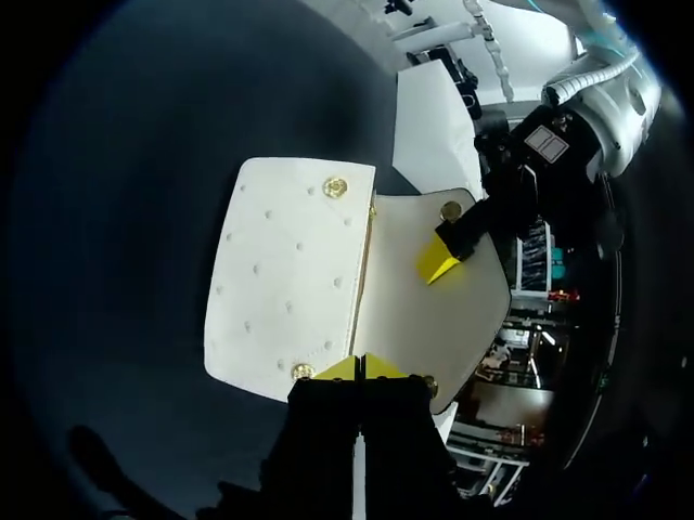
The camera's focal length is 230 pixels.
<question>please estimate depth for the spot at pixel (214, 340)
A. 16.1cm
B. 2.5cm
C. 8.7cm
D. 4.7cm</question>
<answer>A. 16.1cm</answer>
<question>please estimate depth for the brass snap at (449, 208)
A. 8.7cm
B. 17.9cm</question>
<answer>B. 17.9cm</answer>
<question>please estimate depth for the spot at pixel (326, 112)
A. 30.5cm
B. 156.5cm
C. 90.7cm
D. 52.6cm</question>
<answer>A. 30.5cm</answer>
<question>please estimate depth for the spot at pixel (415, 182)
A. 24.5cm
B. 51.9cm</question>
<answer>B. 51.9cm</answer>
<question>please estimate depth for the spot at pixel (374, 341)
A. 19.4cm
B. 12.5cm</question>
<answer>A. 19.4cm</answer>
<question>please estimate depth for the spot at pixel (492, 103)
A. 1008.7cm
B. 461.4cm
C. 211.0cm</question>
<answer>C. 211.0cm</answer>
